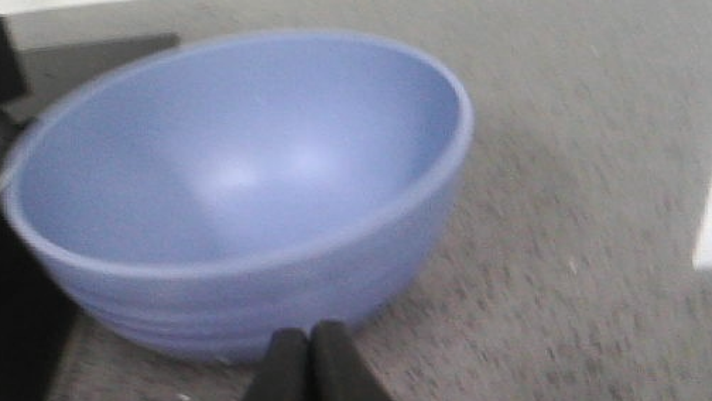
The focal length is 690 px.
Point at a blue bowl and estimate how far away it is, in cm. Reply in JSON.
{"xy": [223, 192], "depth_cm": 28.5}
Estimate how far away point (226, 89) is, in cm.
29.1
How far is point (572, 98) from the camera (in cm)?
35.6
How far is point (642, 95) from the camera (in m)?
0.350
